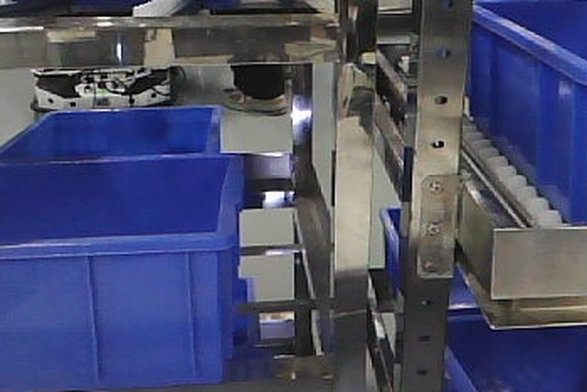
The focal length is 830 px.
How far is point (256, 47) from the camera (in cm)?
76.2
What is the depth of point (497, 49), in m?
1.017
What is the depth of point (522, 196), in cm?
91.8
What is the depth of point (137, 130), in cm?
157.3
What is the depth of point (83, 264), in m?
0.852
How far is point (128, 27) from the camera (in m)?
0.757
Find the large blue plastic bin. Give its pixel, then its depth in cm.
(31, 275), 85.0 cm
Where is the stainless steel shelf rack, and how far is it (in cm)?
(523, 270), 76.0 cm
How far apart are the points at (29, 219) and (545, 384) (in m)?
0.905
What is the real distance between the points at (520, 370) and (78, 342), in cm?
80.3
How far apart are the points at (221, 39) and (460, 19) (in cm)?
22.7
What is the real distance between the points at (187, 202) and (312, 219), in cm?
35.0
